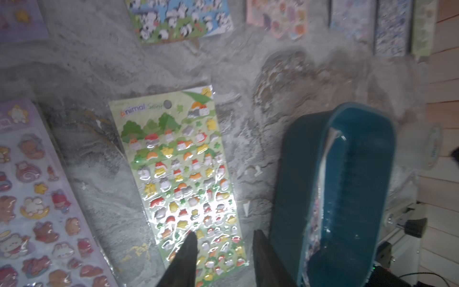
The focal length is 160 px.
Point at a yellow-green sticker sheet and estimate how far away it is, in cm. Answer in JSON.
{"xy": [168, 129], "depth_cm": 16.2}
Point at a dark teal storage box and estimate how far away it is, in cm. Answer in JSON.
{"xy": [361, 154], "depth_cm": 24.5}
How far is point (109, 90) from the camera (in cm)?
13.9
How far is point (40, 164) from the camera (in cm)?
12.6
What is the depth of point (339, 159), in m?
0.262
